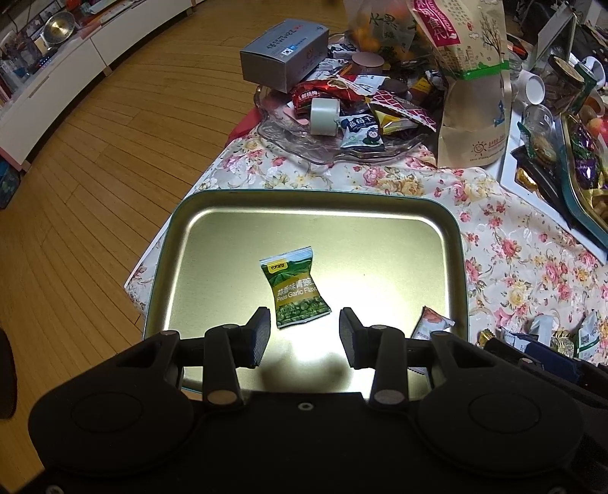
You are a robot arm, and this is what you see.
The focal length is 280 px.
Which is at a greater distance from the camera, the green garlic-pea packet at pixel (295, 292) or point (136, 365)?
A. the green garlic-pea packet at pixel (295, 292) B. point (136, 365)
A
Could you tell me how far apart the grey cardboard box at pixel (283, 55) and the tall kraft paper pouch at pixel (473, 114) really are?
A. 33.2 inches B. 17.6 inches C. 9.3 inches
C
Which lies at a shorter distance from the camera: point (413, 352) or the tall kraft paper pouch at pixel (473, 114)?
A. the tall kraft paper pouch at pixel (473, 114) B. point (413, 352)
B
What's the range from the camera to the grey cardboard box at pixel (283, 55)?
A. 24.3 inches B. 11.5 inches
B
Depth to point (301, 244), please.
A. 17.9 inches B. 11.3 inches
B
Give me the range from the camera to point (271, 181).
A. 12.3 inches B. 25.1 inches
A
